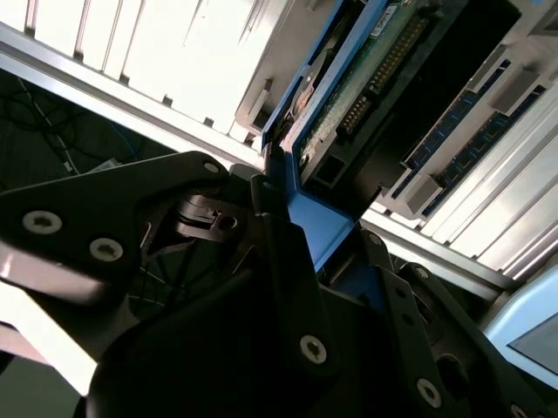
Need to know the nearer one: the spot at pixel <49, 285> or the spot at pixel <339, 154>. The spot at pixel <49, 285>, it seems.
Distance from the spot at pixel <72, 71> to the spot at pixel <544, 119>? About 42 cm, straight-line.
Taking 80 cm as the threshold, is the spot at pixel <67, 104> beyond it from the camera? Yes.
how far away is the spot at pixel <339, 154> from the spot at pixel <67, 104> Approximately 130 cm.
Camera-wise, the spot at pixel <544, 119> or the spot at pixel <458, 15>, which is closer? The spot at pixel <458, 15> is closer.
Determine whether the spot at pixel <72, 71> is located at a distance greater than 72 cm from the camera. No.
